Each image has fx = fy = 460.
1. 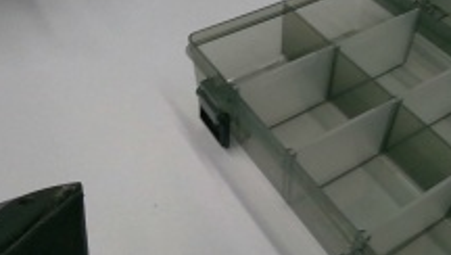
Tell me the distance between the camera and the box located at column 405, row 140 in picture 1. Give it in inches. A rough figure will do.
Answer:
9 inches
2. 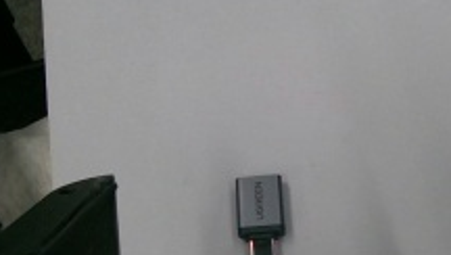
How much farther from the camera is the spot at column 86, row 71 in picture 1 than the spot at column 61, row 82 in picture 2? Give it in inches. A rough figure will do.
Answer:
5 inches
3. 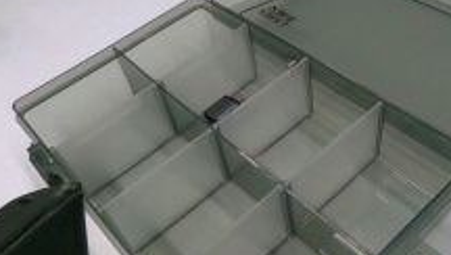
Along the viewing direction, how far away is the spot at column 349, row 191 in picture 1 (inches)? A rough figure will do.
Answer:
9 inches
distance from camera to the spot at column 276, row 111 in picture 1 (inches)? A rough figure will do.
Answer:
10 inches
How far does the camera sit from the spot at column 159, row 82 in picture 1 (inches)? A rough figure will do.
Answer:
12 inches
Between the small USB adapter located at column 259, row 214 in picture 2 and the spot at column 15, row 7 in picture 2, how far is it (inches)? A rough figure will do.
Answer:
43 inches
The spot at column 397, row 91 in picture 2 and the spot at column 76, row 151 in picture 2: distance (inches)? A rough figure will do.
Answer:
4 inches
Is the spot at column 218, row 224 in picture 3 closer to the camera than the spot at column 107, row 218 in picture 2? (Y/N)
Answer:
N
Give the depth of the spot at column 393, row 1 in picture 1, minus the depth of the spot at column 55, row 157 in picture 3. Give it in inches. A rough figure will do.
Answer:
2 inches
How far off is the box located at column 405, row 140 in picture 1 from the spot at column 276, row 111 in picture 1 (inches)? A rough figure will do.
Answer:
3 inches
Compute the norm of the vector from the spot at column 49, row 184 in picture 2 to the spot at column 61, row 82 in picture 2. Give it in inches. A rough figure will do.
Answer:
4 inches
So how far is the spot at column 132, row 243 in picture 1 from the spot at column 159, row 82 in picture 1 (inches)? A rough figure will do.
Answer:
4 inches
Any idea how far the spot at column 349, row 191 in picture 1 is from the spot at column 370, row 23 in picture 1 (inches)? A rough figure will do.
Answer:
5 inches
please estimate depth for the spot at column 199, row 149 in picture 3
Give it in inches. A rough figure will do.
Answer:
8 inches
